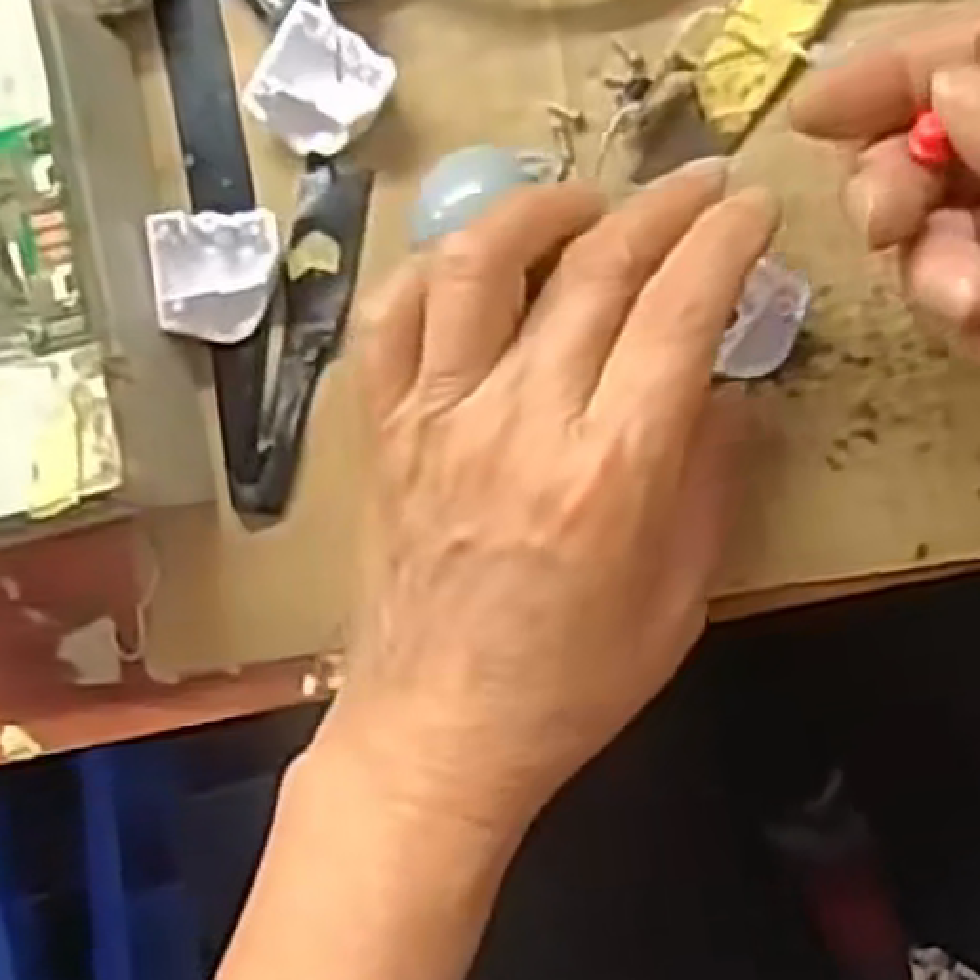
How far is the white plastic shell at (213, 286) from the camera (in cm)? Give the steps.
Edges: (213, 211), (213, 347)
Real size ≈ 3.4 cm
Size in pixels = 347 − 211 = 136 px
Focal length ≈ 1490 px
Depth = focal length × real size / size in pixels = 1490 × 3.4 / 136 = 37.2 cm
